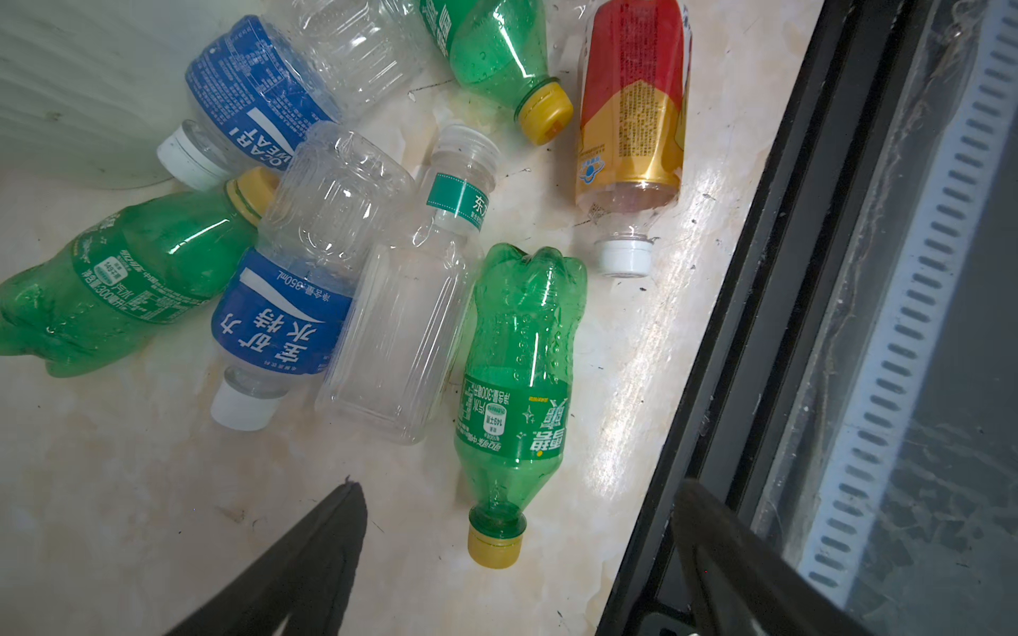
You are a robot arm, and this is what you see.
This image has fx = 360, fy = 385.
The physical width of the green bottle comes out to 56 mm.
The object referred to as the green bottle is roughly 157 mm long.
From the viewpoint of this photo, the green bottle is 176 mm away.
